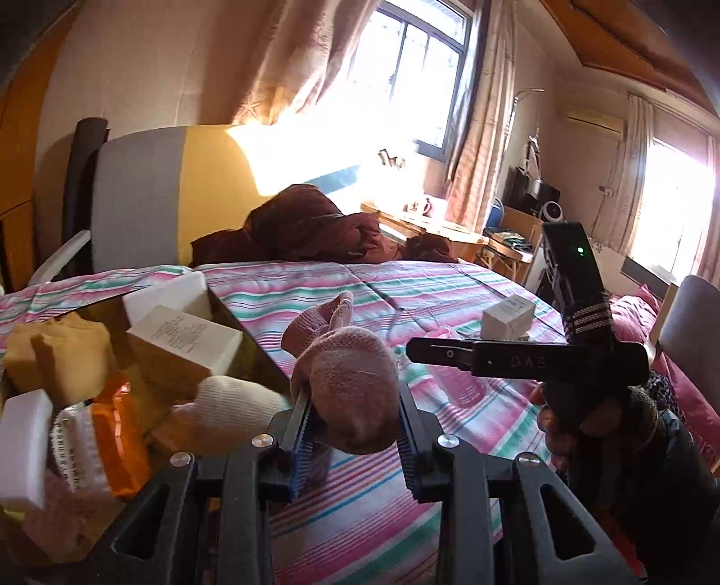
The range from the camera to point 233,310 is 33.4 cm.
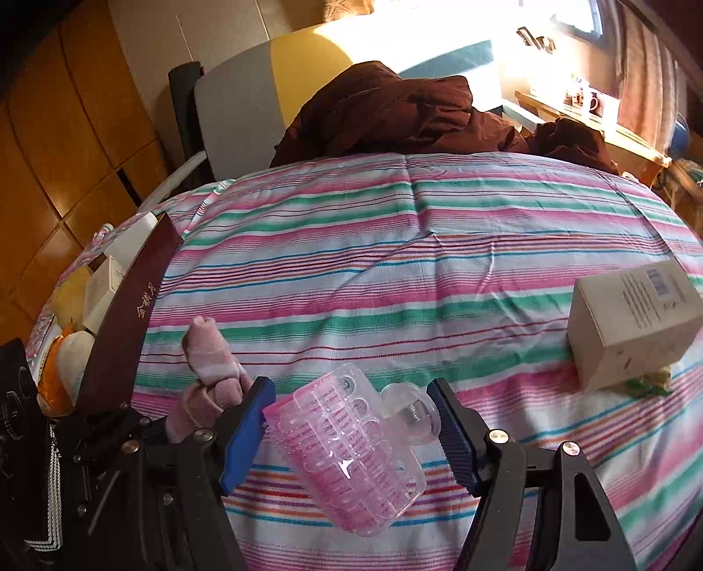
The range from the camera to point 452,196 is 25.3 cm.
